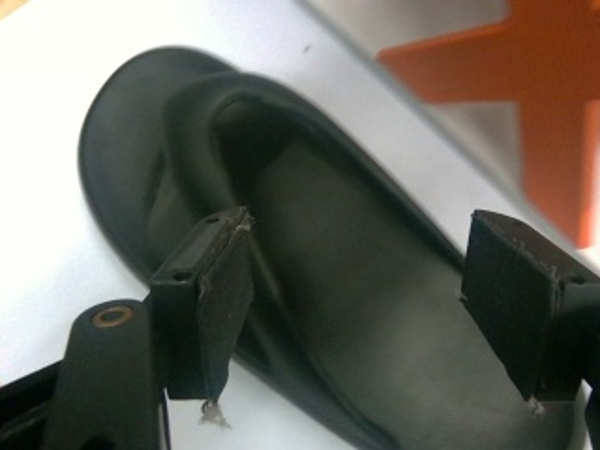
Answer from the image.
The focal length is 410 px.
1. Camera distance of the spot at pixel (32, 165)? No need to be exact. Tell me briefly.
Roughly 24 cm.
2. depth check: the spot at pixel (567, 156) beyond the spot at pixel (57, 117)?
no
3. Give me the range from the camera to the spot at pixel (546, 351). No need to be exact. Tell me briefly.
About 7 cm.
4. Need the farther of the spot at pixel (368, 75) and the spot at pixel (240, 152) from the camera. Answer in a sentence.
It's the spot at pixel (368, 75).
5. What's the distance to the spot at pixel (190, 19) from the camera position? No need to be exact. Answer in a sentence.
The spot at pixel (190, 19) sits about 25 cm away.
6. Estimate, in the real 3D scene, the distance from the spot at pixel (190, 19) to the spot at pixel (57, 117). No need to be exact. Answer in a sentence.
I'd say 10 cm.
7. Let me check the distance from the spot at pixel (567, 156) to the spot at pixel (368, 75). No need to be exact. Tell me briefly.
Around 12 cm, point to point.
